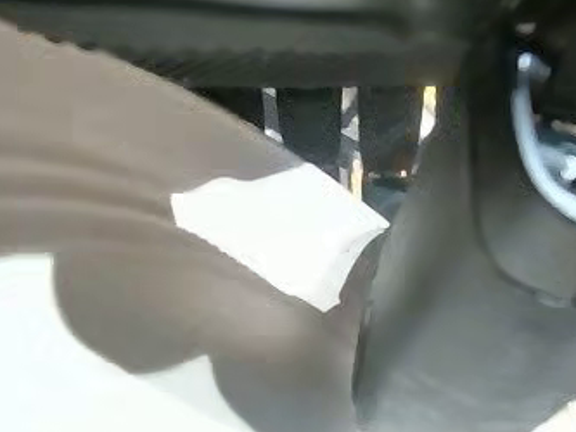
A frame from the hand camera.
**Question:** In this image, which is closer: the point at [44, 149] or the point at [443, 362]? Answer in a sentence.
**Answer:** Of the point at [44, 149] and the point at [443, 362], the camera is closer to the point at [443, 362].

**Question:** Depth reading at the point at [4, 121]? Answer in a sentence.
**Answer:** Relative to the camera, the point at [4, 121] sits at a depth of 11.4 centimeters.

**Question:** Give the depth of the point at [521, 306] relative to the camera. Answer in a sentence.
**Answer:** The point at [521, 306] lies at roughly 5.7 centimeters from the camera.

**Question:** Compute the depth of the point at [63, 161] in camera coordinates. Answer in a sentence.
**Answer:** In camera coordinates, the point at [63, 161] has a depth of 11.3 centimeters.

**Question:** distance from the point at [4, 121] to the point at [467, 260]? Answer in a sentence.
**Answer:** Taking depth into account, the point at [4, 121] and the point at [467, 260] are 9.6 centimeters apart.

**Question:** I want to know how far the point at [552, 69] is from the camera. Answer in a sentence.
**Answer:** The range from the camera to the point at [552, 69] is 5.2 centimeters.

